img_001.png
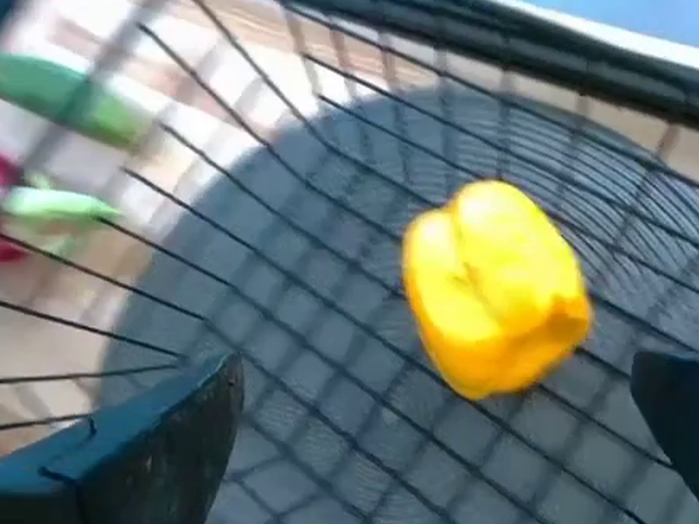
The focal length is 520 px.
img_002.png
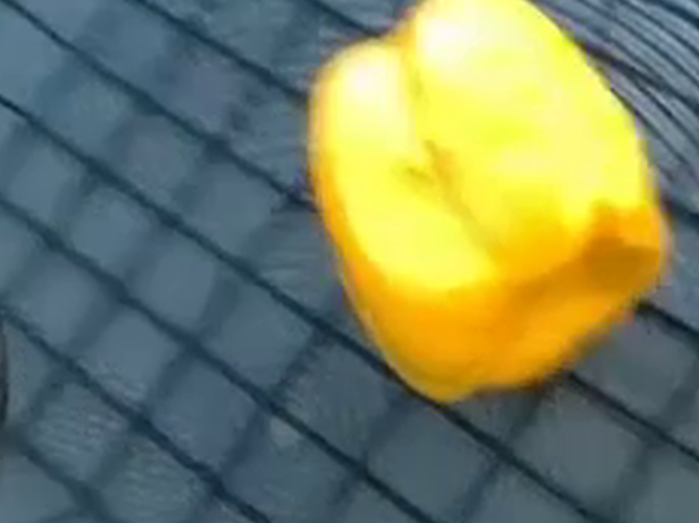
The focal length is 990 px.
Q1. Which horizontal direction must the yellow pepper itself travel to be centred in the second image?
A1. Left.

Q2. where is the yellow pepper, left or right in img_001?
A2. Right.

